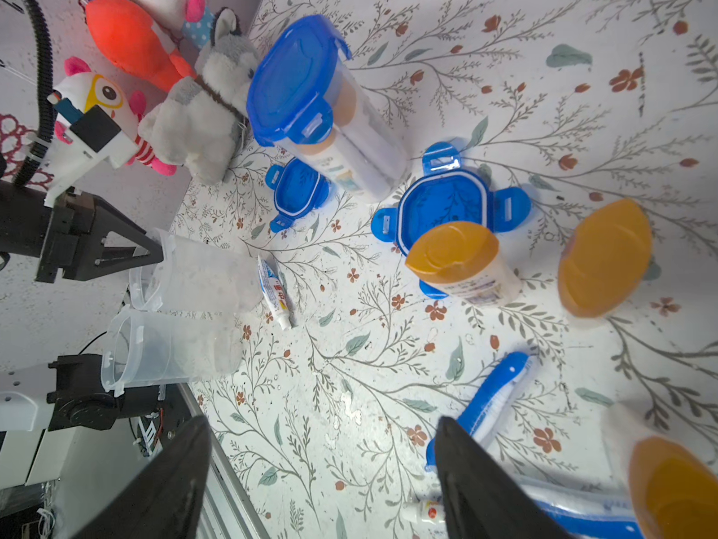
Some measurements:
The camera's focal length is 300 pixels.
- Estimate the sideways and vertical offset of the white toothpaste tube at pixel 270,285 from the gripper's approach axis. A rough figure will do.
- Go 0.07 m left and 0.11 m down.
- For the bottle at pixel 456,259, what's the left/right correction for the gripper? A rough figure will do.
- For the bottle at pixel 456,259: 0.06 m right.
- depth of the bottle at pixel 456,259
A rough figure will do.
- Looks like 0.14 m.
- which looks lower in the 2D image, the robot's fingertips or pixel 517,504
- In the 2D image, pixel 517,504 appears lower than the robot's fingertips.
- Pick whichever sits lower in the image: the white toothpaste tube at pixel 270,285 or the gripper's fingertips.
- In the image, the gripper's fingertips appear lower than the white toothpaste tube at pixel 270,285.
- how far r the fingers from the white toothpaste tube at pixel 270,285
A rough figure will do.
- 0.30 m from the fingertips.
